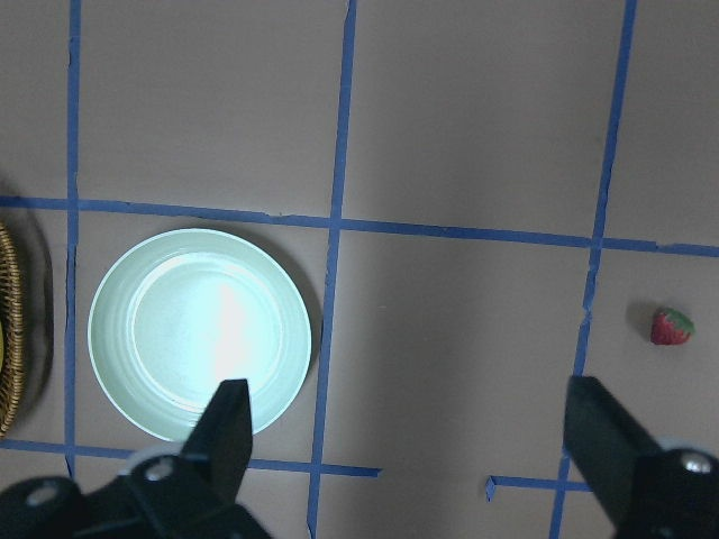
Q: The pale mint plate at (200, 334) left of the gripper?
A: yes
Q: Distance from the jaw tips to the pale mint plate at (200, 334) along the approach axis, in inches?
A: 12.1
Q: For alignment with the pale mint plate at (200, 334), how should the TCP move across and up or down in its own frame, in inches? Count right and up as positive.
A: [-6.8, -3.5]
